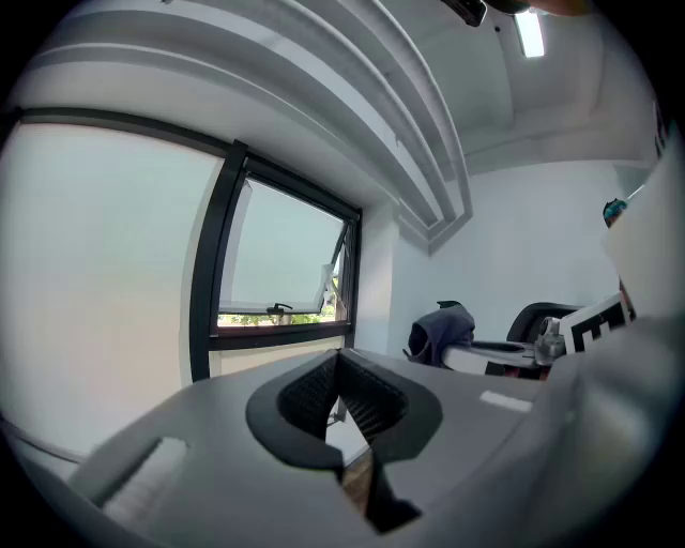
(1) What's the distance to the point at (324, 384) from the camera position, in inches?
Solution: around 3.5 in
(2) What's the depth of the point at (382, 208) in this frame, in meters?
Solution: around 1.087 m
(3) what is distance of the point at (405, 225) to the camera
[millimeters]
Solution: around 1347 mm
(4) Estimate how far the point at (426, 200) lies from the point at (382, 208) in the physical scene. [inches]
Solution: around 25.7 in
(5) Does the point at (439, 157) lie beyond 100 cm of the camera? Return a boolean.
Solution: true
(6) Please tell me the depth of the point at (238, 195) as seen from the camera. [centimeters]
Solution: around 62.3 cm
